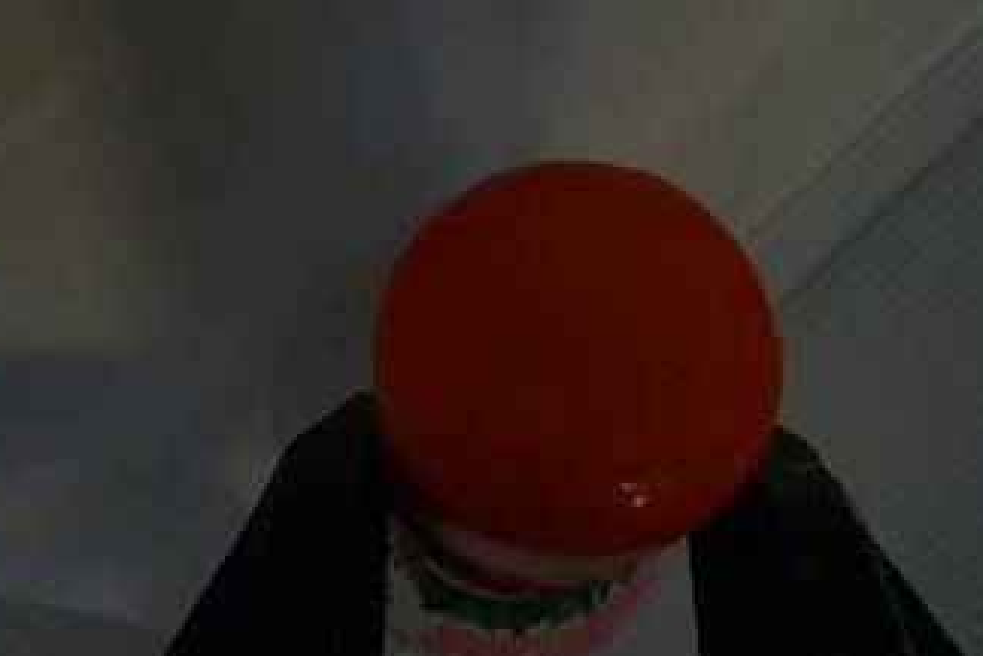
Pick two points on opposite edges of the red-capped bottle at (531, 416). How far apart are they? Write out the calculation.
Actual size: about 2.6 cm
Endpoints: (380, 416), (775, 416)
Size in the image = 775 - 380 = 395 px
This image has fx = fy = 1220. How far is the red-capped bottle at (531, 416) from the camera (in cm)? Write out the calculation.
Depth = focal length * actual size / size in the image = 1220 * 2.6 / 395 = 8.0 cm
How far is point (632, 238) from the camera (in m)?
0.08
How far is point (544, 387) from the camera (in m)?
0.08
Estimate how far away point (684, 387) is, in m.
0.08
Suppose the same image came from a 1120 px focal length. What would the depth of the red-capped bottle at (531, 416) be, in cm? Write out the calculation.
Depth = focal length * actual size / size in the image = 1120 * 2.6 / 395 = 7.4 cm
